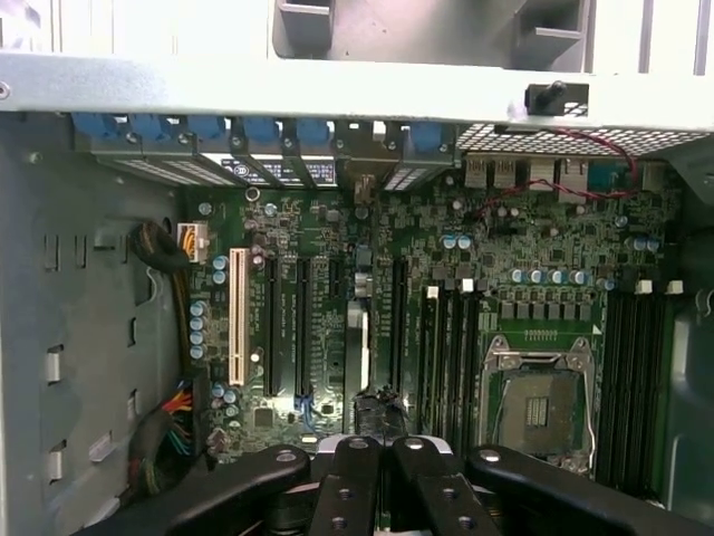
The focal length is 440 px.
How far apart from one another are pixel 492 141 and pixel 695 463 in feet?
0.796

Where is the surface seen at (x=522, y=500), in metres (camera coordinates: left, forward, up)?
(-0.035, 0.091, -0.048)

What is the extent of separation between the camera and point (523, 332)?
289 mm

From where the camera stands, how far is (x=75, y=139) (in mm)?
170

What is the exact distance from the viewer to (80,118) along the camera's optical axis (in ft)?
0.514

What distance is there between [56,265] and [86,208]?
3.0cm

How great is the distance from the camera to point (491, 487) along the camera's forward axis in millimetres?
94

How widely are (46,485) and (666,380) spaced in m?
0.352

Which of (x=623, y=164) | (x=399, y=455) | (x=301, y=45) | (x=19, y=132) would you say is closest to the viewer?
(x=399, y=455)

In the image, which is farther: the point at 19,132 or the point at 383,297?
the point at 383,297

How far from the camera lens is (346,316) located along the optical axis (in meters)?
0.287

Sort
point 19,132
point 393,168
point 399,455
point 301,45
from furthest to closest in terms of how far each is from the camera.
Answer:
point 301,45 > point 393,168 > point 19,132 > point 399,455

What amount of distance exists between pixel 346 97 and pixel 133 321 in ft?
0.548

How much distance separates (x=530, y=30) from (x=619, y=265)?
162mm

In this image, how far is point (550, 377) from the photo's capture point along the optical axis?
0.955ft

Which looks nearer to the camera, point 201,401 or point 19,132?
point 19,132

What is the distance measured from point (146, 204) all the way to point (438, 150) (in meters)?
0.160

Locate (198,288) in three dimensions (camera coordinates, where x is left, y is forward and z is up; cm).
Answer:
(10.2, 28.2, -1.0)

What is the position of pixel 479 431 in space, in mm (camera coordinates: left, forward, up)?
(-82, 292, -106)

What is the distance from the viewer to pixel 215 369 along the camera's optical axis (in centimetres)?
28.3

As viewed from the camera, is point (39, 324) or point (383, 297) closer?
point (39, 324)

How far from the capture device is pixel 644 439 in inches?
11.61

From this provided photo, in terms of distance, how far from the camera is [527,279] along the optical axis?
28.7cm
